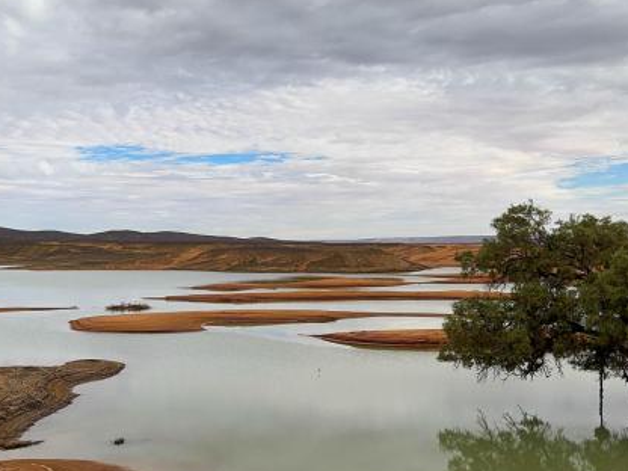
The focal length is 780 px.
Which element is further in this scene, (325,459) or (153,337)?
(153,337)

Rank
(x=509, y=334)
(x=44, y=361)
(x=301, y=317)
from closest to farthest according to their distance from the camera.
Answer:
1. (x=509, y=334)
2. (x=44, y=361)
3. (x=301, y=317)

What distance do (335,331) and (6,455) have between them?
97.1 ft

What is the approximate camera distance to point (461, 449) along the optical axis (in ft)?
73.3

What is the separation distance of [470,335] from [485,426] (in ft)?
10.2

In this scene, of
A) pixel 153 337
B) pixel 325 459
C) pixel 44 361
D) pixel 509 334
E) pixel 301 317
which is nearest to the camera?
pixel 325 459

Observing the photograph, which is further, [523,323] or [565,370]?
[565,370]

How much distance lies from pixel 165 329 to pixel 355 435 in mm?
26697

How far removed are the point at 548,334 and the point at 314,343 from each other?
1846cm

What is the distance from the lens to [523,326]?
2640 centimetres

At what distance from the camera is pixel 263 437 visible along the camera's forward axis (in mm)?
22401

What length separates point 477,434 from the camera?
24138mm

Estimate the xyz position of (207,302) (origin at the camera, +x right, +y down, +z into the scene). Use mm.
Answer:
(-9285, 5866, 67371)

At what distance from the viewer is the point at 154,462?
1973cm

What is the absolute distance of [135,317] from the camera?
173ft

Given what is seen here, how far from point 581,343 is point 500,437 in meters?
4.78

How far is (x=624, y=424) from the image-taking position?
2569 centimetres

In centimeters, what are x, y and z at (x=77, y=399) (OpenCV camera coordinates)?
(-867, 602, 2780)

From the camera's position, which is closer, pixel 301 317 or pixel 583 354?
pixel 583 354

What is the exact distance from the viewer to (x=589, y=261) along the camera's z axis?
27.5m

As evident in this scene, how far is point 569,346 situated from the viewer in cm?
2665

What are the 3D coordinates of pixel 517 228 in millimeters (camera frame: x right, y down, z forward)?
(6822, -190, 27507)

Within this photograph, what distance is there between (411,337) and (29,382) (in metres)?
22.4
